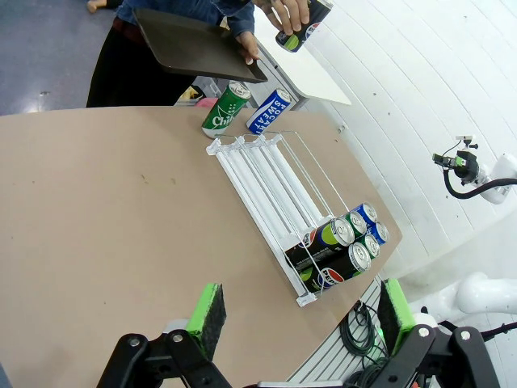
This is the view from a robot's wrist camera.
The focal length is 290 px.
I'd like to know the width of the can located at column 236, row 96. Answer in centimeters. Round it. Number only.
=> 5
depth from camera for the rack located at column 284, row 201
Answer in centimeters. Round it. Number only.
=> 67
